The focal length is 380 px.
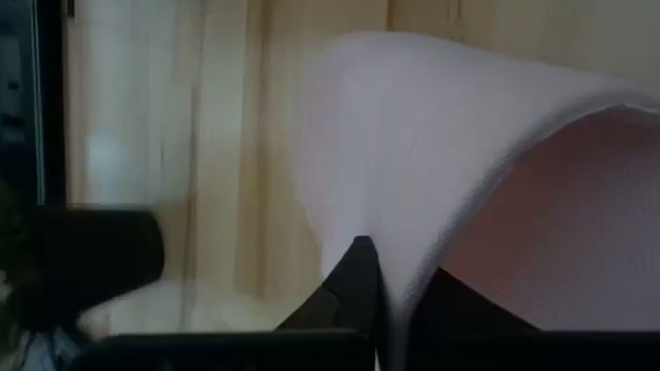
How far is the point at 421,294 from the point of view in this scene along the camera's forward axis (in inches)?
2.77

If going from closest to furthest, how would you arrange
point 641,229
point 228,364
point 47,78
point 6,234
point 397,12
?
point 228,364 → point 641,229 → point 397,12 → point 6,234 → point 47,78

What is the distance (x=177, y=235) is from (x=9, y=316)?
0.330 feet

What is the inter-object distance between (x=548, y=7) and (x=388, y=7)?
6.2 centimetres

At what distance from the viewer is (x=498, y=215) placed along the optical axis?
0.421 ft

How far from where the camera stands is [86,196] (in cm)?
36.8

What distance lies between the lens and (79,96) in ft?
1.177

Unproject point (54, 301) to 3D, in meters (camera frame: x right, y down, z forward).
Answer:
(-0.167, 0.070, 0.233)

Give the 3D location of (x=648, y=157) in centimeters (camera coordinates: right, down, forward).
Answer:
(9.2, -0.8, 10.4)

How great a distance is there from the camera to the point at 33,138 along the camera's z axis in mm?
409

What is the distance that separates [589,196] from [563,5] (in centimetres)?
6.3

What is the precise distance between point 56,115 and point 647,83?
18.61 inches

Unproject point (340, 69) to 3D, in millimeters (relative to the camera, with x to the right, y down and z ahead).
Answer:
(5, -51, 169)

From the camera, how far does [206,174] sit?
9.74 inches

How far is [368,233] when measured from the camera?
105 mm

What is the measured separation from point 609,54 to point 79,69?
1.314ft

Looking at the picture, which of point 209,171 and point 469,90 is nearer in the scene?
point 469,90

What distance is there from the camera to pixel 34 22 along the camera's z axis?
38.8 centimetres

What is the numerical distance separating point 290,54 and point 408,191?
13.3 centimetres

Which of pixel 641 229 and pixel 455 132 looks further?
pixel 641 229

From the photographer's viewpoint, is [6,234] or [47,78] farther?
[47,78]

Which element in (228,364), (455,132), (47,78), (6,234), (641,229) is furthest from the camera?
(47,78)

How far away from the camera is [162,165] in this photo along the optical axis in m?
0.280
